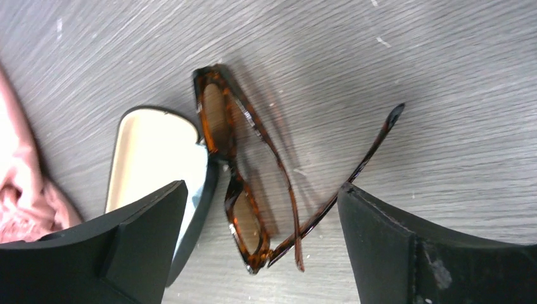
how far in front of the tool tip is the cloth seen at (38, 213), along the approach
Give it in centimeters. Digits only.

11

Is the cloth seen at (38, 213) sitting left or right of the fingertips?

left

